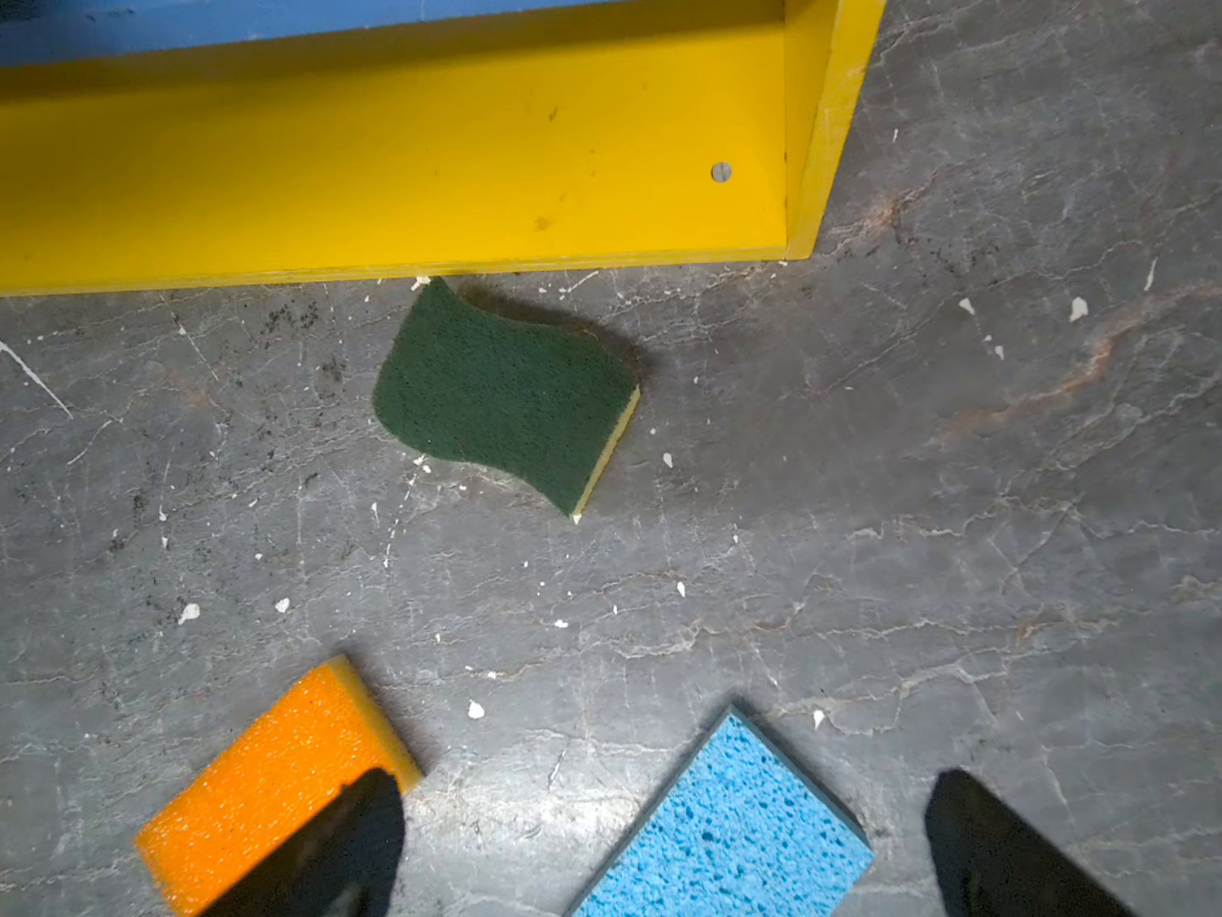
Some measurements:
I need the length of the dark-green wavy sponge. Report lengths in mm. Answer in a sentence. Lengthwise, the dark-green wavy sponge comes in at around 115 mm.
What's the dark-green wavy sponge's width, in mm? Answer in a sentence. A gripper closing on the dark-green wavy sponge needs an opening of about 66 mm.
